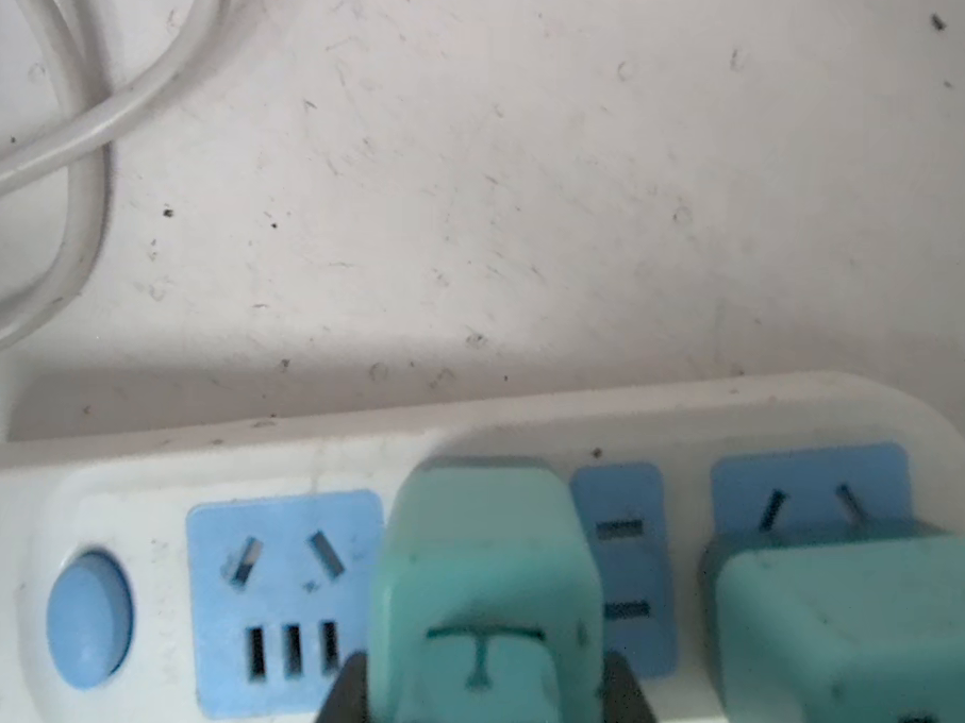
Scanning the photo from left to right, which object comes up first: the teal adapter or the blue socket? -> the blue socket
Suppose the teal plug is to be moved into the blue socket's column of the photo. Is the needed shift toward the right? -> no
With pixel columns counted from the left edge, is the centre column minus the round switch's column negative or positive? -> positive
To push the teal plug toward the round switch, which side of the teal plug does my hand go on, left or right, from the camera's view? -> right
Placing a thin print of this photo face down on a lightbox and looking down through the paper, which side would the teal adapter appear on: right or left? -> left
